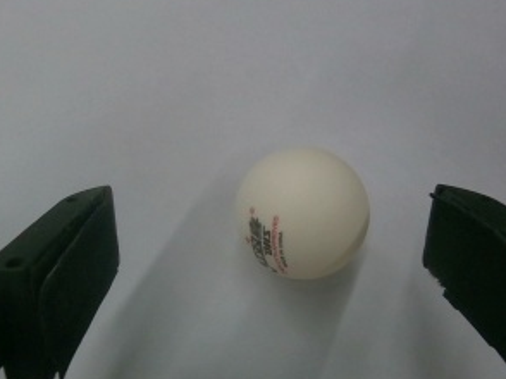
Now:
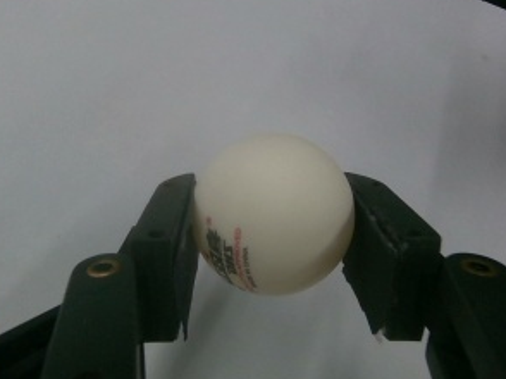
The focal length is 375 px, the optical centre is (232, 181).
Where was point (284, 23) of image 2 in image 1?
[321, 29]
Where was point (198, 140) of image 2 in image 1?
[218, 163]
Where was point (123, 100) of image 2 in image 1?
[135, 120]
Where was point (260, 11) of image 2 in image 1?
[294, 18]
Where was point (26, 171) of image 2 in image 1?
[22, 202]
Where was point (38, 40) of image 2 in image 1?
[52, 59]
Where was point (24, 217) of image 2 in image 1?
hidden
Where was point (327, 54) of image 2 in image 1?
[371, 61]
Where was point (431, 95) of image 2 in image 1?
[501, 104]
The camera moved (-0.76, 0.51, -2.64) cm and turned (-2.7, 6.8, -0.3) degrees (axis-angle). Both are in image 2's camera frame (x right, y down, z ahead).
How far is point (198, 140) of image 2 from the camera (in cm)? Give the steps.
Same point in image 1: (218, 163)
Lens distortion: small
With the camera's turn undone = (218, 163) rotated by (2.7, -6.8, 0.3) degrees = (173, 145)
Disparity in x = 173 - 198 = -25 px
Pixels from centre = 173 - 232 = -59 px
Depth = (focal length * move right - pixels from centre * move ahead) / disparity = (375 * (-0.76) - (-59) * (-2.64)) / (-25) = (-285 - 155.76) / (-25) = -440.76 / (-25) = 17.6 cm
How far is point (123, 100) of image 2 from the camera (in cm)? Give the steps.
Same point in image 1: (135, 120)
Lens distortion: small
With the camera's turn undone = (135, 120) rotated by (2.7, -6.8, 0.3) degrees = (85, 98)
Disparity in x = 85 - 123 = -38 px
Pixels from centre = 85 - 232 = -147 px
Depth = (focal length * move right - pixels from centre * move ahead) / disparity = (375 * (-0.76) - (-147) * (-2.64)) / (-38) = (-285 - 388.08) / (-38) = -673.08 / (-38) = 17.7 cm
